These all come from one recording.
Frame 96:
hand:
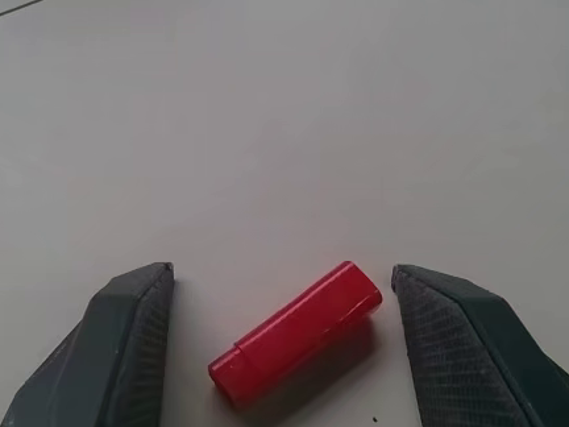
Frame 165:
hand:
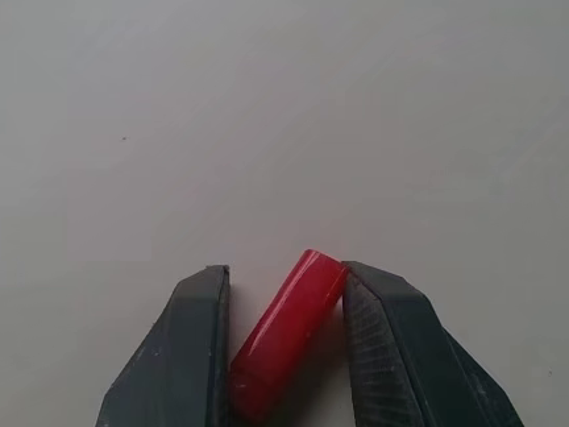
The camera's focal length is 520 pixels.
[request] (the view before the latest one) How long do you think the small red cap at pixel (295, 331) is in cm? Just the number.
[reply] 3.2
